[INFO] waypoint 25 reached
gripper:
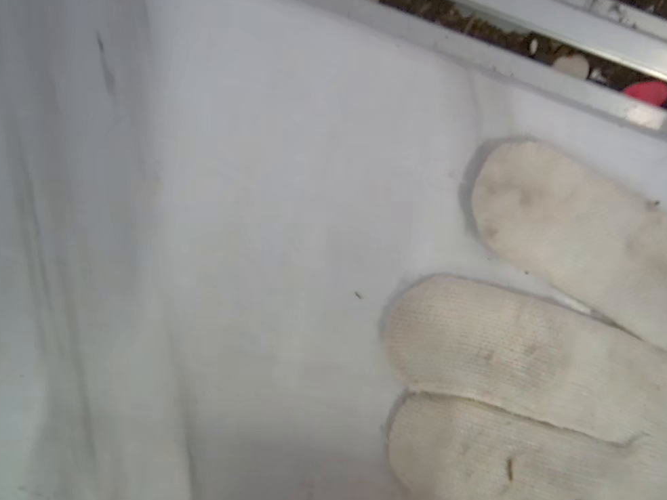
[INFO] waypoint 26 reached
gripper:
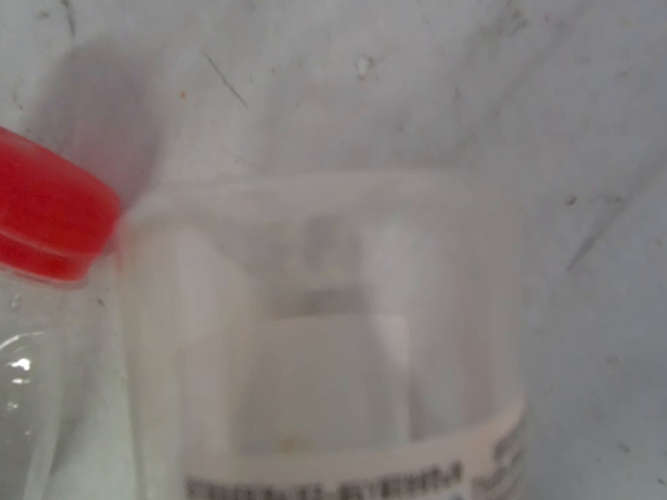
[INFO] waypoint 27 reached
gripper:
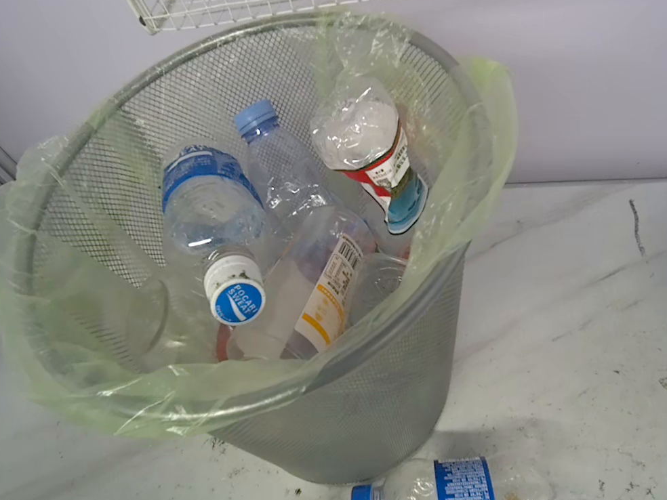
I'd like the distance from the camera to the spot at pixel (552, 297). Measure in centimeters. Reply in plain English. The depth is 46.6 centimetres.
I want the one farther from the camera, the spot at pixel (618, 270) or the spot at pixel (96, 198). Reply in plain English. The spot at pixel (618, 270) is deeper.
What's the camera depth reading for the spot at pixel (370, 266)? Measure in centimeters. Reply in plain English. About 30.0 centimetres from the camera.
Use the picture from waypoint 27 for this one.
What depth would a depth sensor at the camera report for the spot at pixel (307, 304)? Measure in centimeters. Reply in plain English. The spot at pixel (307, 304) sits about 26.4 centimetres away.
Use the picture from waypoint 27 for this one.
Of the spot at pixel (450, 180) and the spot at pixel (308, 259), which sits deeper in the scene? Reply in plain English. The spot at pixel (308, 259) is more distant.
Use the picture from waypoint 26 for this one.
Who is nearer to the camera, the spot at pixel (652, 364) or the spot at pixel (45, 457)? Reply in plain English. The spot at pixel (652, 364) sits closer.
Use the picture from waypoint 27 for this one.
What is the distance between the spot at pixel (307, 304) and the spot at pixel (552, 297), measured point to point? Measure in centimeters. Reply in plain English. Looks like 31.5 centimetres.
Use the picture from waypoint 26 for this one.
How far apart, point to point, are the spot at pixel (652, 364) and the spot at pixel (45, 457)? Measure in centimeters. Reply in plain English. It comes to 14.3 centimetres.
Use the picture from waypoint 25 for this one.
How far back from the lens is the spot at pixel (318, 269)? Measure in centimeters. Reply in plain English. Approximately 13.6 centimetres.
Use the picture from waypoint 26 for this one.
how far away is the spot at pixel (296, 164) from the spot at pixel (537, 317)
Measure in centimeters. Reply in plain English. About 5.9 centimetres.
